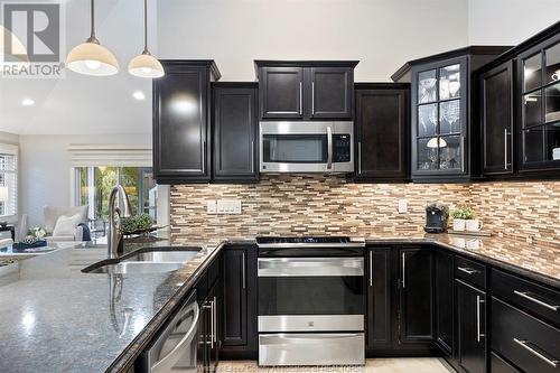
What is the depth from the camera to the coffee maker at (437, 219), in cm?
329.3
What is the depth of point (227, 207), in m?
3.516
